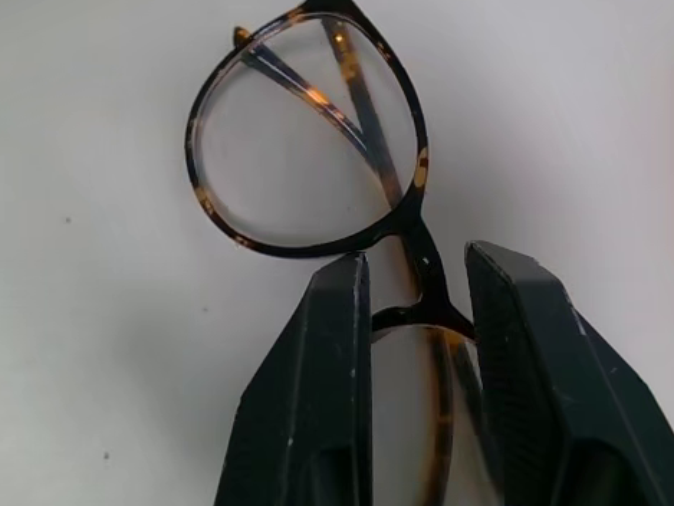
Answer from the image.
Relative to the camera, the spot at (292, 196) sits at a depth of 12.8 centimeters.
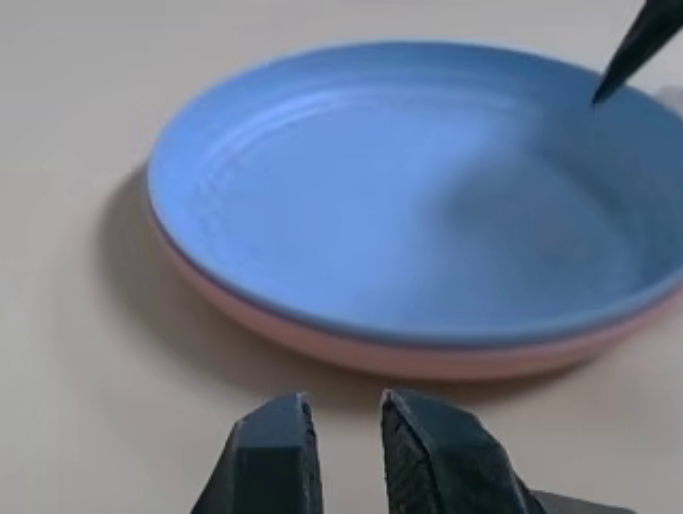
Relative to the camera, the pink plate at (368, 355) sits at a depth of 23.5 centimeters.
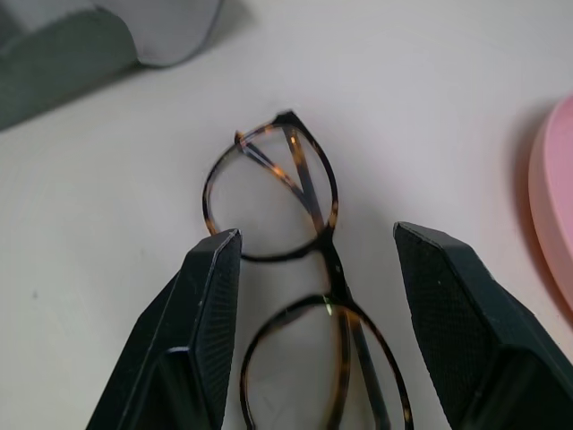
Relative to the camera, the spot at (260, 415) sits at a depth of 10.6 centimeters.
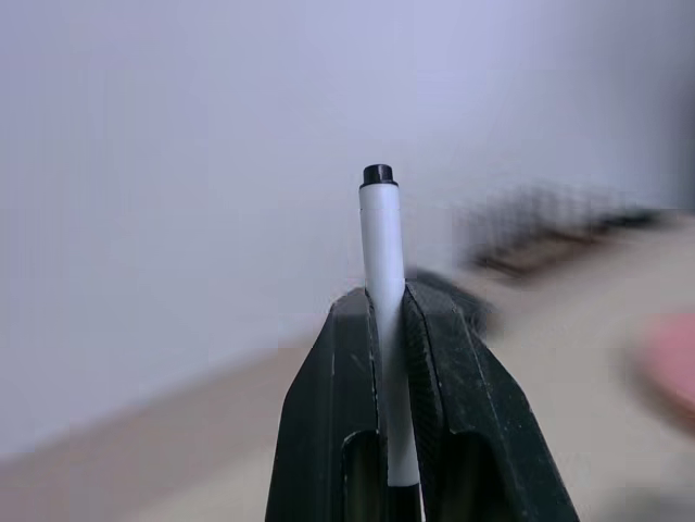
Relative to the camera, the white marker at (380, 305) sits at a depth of 9.2 centimeters.
